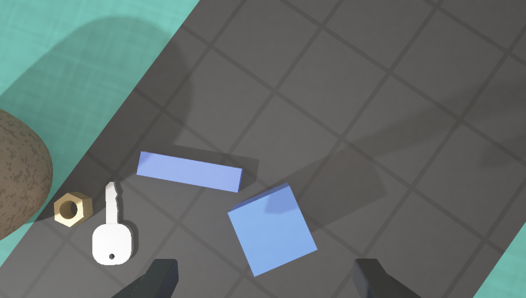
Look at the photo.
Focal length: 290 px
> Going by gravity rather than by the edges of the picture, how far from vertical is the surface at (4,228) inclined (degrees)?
9 degrees
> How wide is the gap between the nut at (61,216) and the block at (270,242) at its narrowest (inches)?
3.9 in
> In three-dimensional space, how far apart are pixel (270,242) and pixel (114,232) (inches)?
4.4 in
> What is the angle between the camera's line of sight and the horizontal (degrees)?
85 degrees
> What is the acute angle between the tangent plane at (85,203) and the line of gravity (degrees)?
2 degrees
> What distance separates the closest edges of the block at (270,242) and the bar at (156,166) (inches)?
0.3 in
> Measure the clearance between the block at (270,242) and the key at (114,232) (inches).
2.9 in
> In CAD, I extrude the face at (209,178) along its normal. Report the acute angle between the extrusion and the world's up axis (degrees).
0 degrees
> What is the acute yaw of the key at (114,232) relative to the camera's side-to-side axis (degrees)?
88 degrees
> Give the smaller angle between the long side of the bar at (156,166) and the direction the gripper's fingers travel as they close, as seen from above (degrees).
10 degrees
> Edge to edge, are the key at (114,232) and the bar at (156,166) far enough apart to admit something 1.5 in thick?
No
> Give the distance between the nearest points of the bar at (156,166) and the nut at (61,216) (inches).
1.5 in
